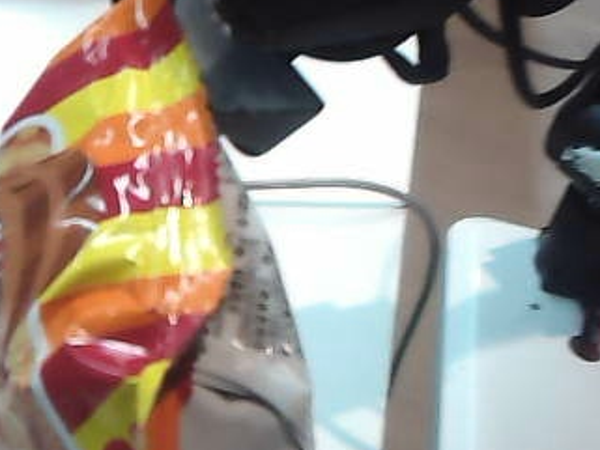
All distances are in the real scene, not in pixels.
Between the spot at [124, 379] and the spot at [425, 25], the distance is 4.7 inches.
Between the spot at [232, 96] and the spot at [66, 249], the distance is 3.1 inches.
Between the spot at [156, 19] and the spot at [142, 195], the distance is 1.5 inches.
